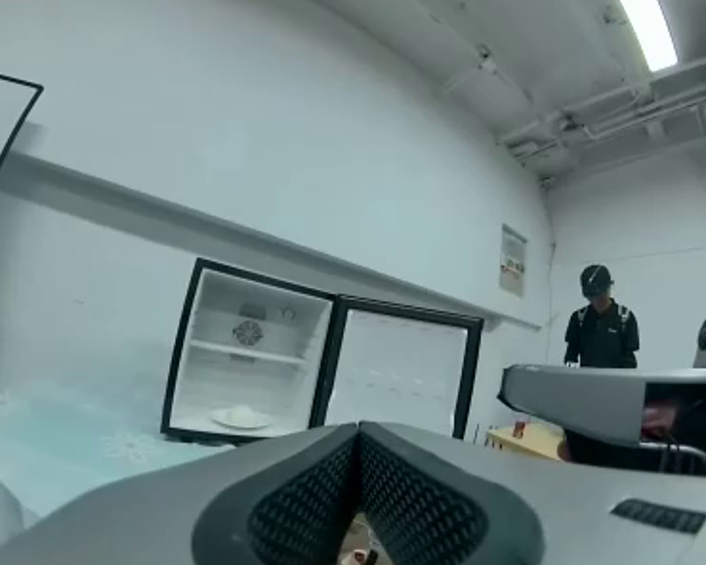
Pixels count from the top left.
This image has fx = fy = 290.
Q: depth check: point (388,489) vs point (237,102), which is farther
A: point (237,102)
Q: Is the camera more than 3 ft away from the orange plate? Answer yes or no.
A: I don't see an orange plate.
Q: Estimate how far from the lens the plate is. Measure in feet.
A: 2.5 ft
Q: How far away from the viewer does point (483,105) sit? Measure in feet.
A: 6.7 ft
